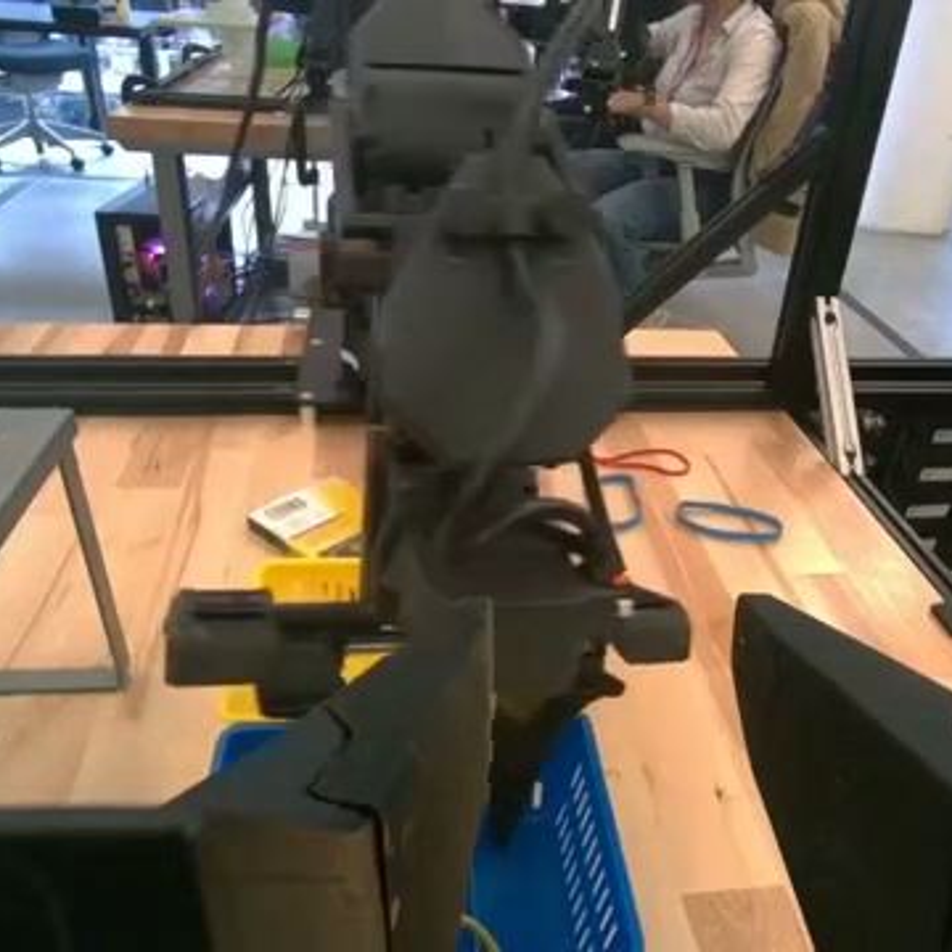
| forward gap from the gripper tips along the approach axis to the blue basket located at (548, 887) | 0.182 metres |
